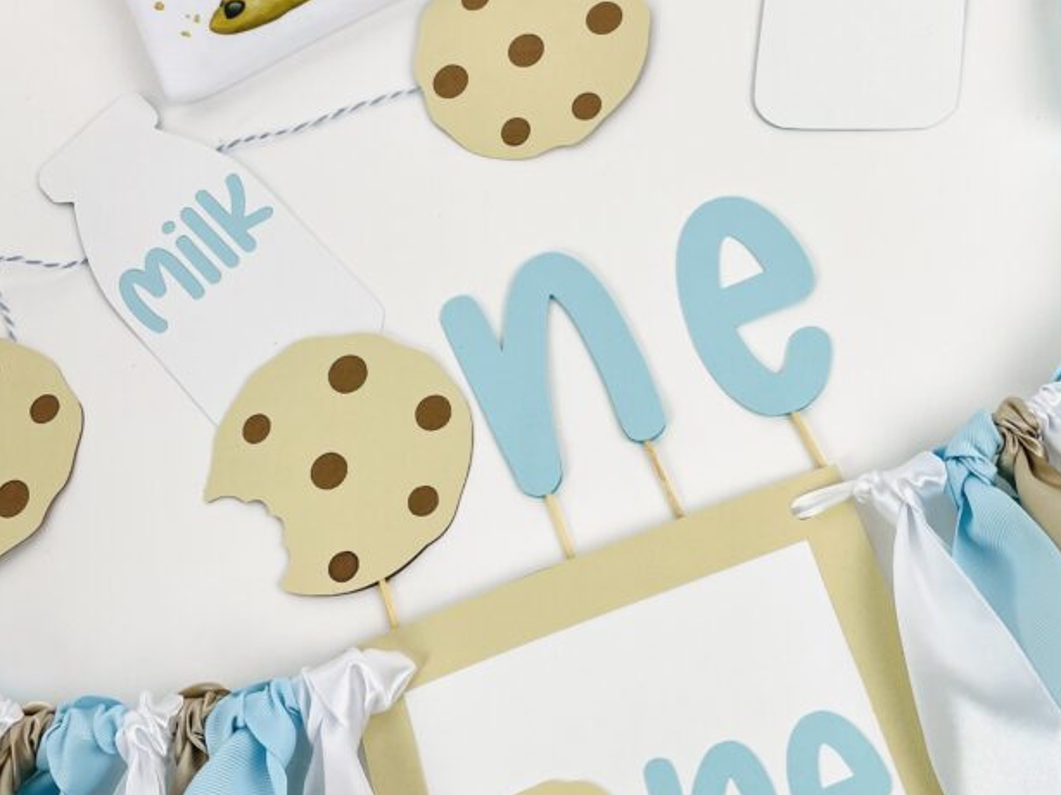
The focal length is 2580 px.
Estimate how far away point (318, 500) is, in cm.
94.1
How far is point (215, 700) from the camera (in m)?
0.915
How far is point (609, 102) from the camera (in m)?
0.991
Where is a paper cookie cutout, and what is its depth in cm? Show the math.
Location: (346, 455)
Edge pixels: (322, 593), (368, 336)
Apparent span = √((368 - 322)² + (593 - 336)²) = 261 px
Physical span ≈ 9.6 cm
Depth = focal length · physical span / apparent span = 2580 · 9.6 / 261 = 94.9 cm
